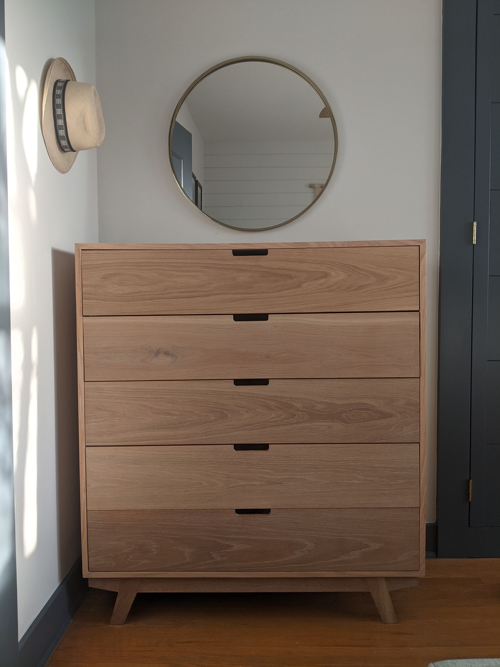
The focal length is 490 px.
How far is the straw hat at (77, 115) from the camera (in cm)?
146.9
